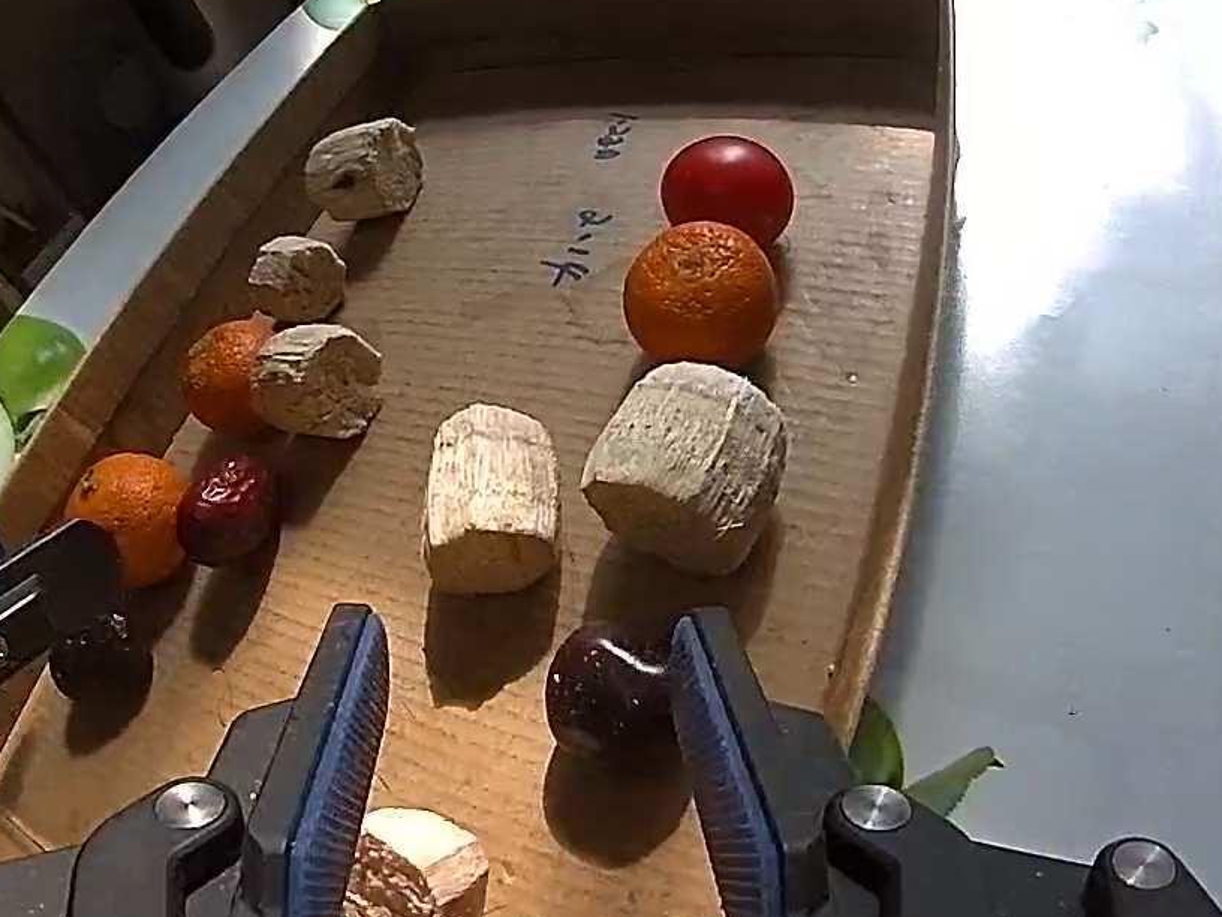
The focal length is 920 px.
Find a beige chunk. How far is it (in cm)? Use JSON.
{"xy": [689, 454], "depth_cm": 15.4}
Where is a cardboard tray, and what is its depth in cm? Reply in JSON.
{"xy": [806, 48], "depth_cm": 25.5}
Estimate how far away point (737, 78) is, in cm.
26.2
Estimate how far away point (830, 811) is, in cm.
7.2
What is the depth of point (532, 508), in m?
0.170
